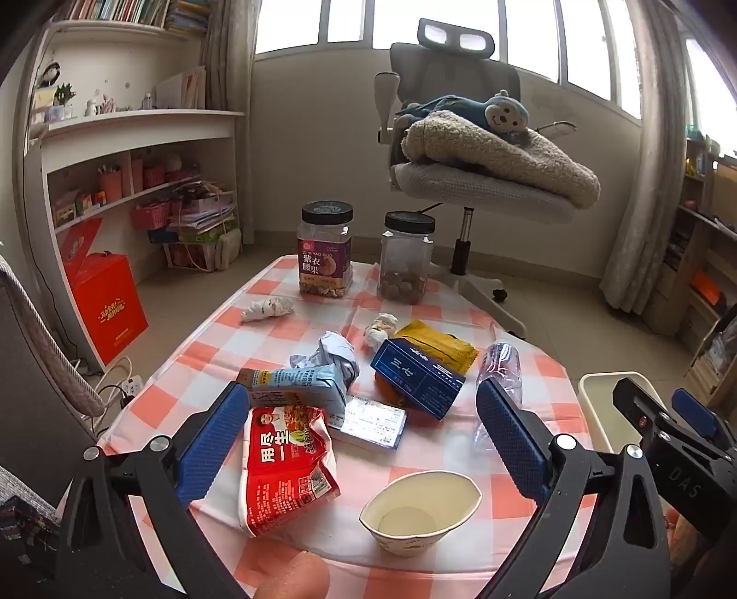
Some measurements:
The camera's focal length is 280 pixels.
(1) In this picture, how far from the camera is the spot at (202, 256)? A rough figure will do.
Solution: Around 119 cm.
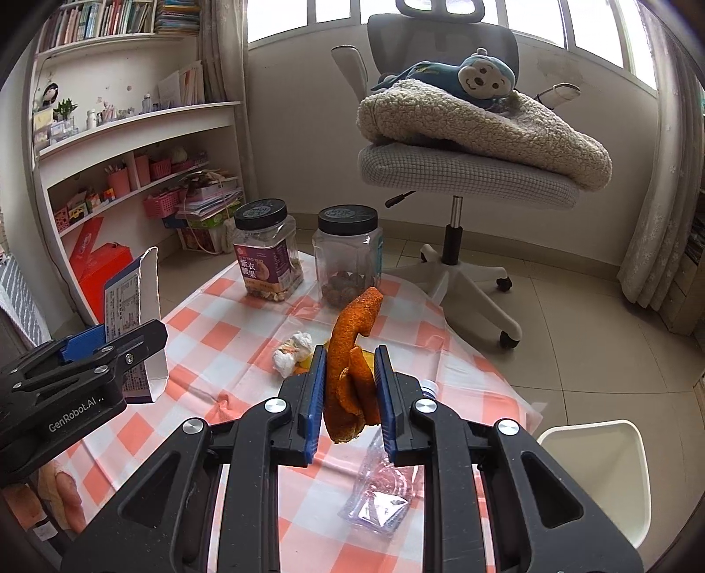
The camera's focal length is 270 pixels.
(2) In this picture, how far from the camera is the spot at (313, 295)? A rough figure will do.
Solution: Around 49 cm.
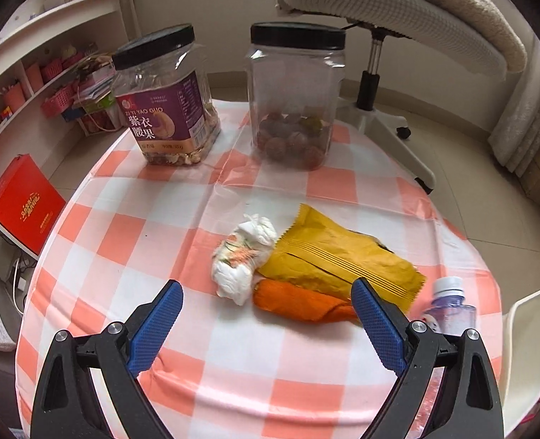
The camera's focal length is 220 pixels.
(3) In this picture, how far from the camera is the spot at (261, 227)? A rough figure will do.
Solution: Around 17 cm.
